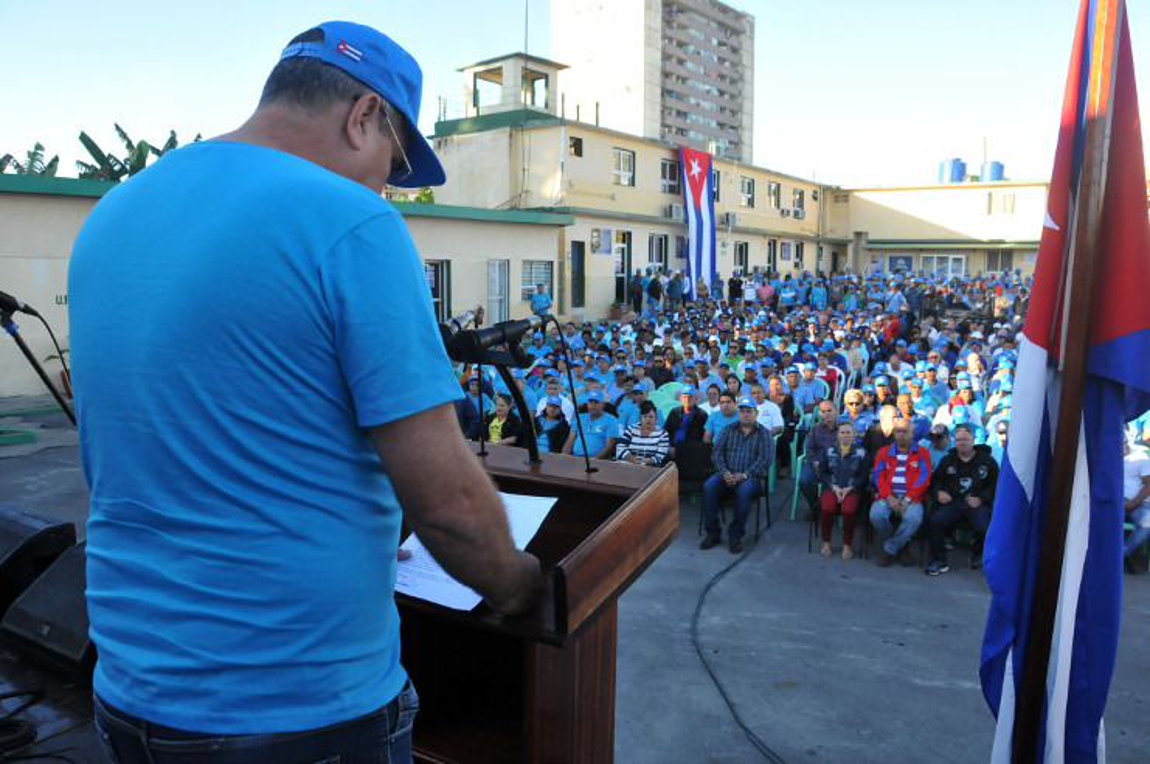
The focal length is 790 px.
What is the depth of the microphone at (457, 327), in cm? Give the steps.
Opposite edges: (442, 339), (475, 311)
Physical size parallel to the image plane ~ 9.1 cm
Size in the image = sqrt((475 - 442)**2 + (339 - 311)**2) = 43 px
Depth = focal length * physical size / size in the image = 790 * 9.1 / 43 = 167.2 cm
